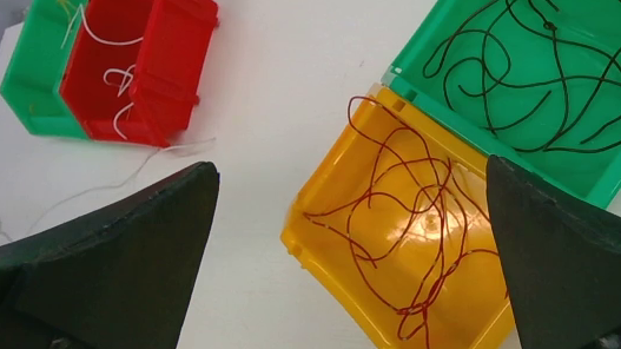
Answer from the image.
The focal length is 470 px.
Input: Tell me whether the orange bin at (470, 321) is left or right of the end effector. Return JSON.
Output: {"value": "right"}
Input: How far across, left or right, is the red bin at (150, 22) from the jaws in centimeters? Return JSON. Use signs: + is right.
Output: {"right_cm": -19.6}
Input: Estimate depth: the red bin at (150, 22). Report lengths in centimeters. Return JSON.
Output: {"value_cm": 43.4}
